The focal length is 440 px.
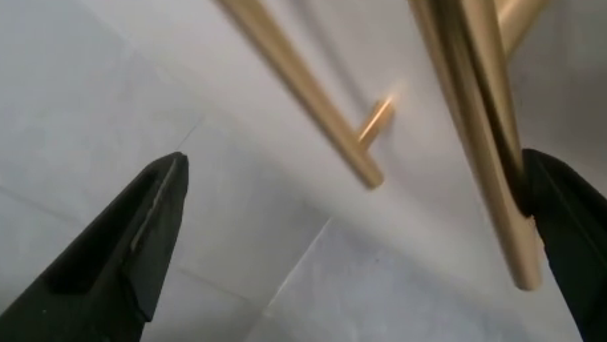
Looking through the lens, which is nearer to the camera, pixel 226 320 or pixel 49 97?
pixel 49 97

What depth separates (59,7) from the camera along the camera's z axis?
393 millimetres

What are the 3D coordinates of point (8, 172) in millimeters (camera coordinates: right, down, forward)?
(-284, 1, 429)

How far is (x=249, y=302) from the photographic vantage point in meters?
0.792

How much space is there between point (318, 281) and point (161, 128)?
0.456m

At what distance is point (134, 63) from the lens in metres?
0.455

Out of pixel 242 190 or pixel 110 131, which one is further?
pixel 242 190

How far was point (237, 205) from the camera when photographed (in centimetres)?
67.2

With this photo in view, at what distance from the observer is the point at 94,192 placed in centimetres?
49.0

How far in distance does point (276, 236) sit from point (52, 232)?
35.8 centimetres

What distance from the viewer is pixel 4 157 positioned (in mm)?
422

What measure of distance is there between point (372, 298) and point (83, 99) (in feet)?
1.807

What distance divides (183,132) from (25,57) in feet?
0.575

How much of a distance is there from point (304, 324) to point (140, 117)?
504 mm

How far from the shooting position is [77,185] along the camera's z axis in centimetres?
47.5

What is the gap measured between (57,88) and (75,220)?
15.2 centimetres

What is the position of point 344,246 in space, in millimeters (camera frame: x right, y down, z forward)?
(79, 145, 825)

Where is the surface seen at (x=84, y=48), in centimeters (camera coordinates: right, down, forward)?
(-20.7, -11.6, 42.0)

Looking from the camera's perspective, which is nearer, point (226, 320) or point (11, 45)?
point (11, 45)

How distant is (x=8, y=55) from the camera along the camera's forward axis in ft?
1.266

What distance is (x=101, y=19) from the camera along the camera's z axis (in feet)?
1.371
